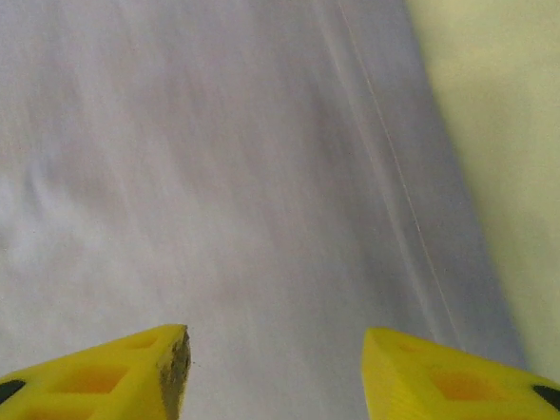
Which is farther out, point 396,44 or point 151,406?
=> Point 396,44
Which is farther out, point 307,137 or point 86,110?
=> Point 86,110
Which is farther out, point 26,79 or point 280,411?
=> Point 26,79
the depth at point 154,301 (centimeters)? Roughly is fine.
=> 16 centimeters
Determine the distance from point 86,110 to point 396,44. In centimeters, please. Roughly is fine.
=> 13 centimeters
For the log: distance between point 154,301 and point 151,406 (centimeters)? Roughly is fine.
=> 10 centimeters
